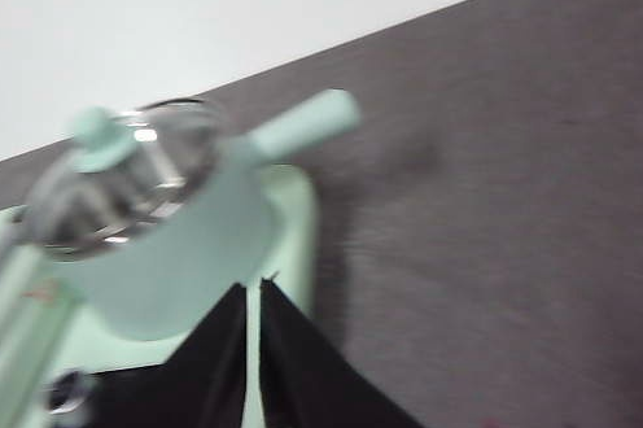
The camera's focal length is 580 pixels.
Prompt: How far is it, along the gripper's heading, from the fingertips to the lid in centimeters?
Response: 25.6 centimetres.

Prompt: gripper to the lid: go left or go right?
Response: Left.

